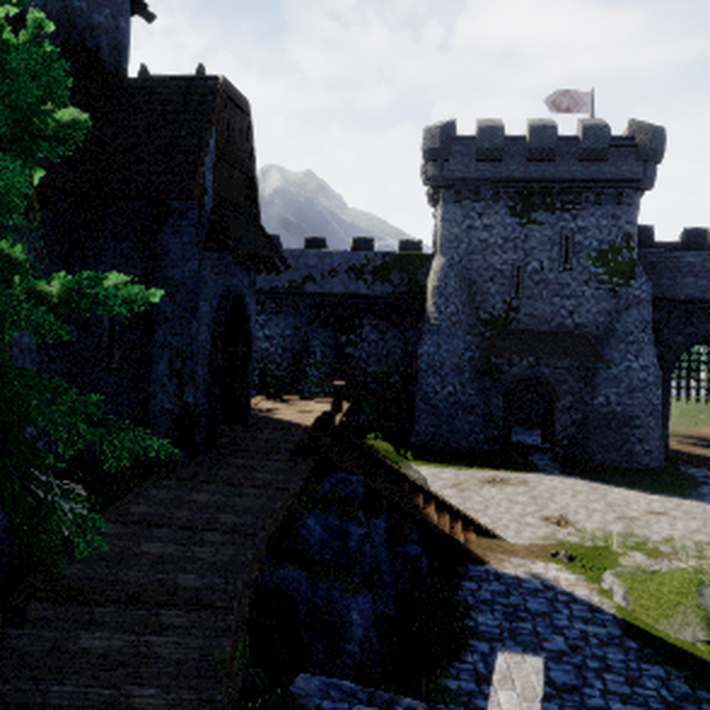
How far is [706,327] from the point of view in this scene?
145 feet

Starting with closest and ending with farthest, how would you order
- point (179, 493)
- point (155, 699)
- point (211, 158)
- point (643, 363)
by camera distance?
point (155, 699), point (179, 493), point (211, 158), point (643, 363)

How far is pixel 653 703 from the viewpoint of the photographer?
42.8 feet

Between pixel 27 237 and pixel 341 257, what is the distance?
3114 centimetres

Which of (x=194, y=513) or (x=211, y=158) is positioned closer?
(x=194, y=513)

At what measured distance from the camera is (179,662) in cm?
852

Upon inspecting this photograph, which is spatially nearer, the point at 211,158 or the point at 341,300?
the point at 211,158

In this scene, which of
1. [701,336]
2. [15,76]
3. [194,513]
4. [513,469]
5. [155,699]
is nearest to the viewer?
[15,76]

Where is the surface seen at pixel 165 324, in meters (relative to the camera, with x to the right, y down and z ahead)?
(-4.27, -0.71, 16.90)

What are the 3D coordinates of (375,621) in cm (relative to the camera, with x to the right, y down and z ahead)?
(26, 444, 1381)

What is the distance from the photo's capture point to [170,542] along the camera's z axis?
12.1m

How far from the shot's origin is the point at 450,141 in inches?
1601

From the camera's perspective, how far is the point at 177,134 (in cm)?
1716

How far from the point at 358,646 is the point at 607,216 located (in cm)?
3403

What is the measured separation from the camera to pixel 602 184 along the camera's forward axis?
40.4 meters

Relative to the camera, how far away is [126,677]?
811 centimetres

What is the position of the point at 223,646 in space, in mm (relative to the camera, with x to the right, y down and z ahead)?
(-1529, 3232, 8991)

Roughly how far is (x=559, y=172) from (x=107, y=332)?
2963 centimetres

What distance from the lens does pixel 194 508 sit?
13.9 metres

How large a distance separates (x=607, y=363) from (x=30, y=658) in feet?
118

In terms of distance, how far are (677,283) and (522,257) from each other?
881cm

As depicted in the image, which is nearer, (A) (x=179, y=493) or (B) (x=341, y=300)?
(A) (x=179, y=493)

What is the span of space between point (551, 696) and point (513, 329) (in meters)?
30.0
